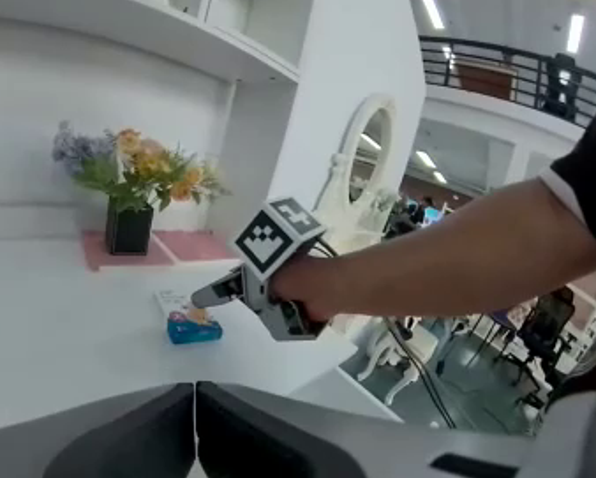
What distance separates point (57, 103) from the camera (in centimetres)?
39.3

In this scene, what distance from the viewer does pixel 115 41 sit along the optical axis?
44.8cm

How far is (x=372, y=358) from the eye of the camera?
1654 mm

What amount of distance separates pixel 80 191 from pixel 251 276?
1.757 ft

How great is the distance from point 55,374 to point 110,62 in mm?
664

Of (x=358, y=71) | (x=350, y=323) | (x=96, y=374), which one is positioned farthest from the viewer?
(x=358, y=71)

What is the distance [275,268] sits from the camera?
0.941 ft

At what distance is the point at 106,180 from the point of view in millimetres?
426

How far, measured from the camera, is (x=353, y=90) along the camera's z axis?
1303mm

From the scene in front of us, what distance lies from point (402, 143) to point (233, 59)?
1.815m

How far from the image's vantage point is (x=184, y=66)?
2.009ft

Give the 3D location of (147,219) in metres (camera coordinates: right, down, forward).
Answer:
(-0.318, -0.048, 0.510)

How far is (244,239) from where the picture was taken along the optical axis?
29.7 cm

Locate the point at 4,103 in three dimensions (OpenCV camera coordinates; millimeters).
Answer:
(-565, -316, 297)

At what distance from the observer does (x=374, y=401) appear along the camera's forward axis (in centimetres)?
51.2

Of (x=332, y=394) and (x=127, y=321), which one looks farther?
(x=332, y=394)

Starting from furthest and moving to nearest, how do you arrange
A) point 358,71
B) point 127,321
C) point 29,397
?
point 358,71 → point 127,321 → point 29,397

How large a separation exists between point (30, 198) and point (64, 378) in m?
0.478

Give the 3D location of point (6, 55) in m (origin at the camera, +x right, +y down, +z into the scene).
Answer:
(-0.537, -0.414, 0.267)

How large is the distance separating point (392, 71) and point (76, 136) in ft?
5.765

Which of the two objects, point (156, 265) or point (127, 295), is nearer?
point (127, 295)

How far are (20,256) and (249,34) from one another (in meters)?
0.859

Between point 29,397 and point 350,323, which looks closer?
point 29,397
